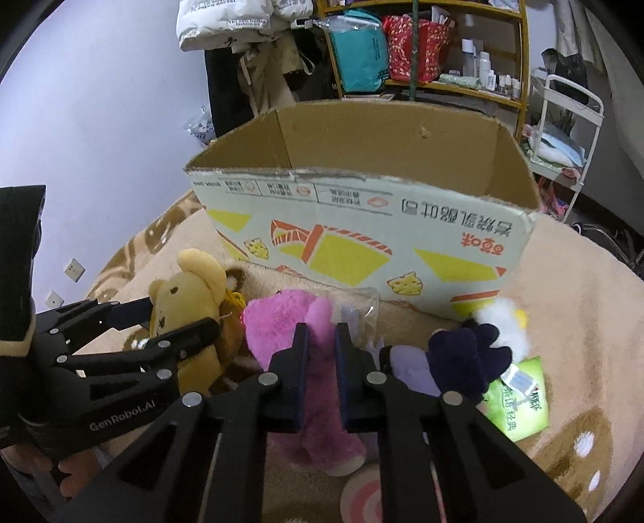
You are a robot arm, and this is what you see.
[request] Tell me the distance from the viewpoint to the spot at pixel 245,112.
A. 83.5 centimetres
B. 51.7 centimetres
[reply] A
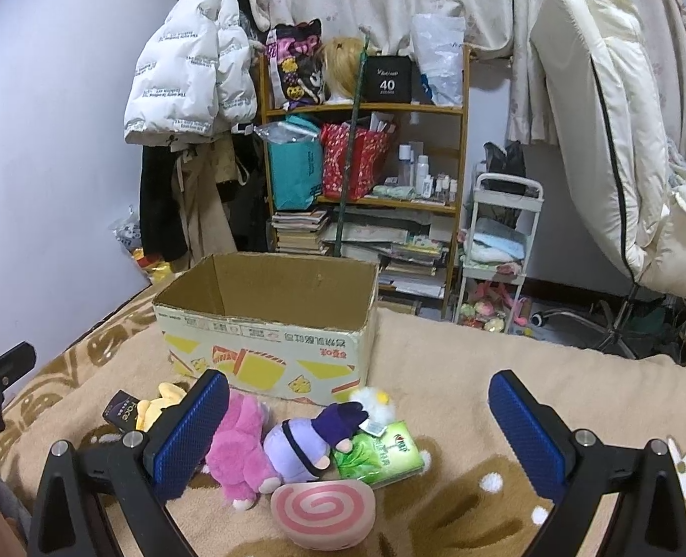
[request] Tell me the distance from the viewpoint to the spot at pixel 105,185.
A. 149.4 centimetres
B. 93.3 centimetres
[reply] B
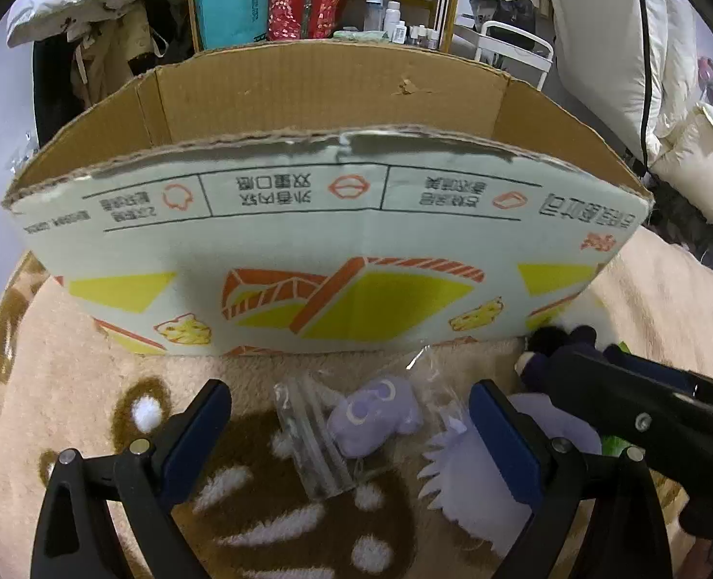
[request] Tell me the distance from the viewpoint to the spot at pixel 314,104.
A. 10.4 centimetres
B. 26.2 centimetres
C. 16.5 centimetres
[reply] C
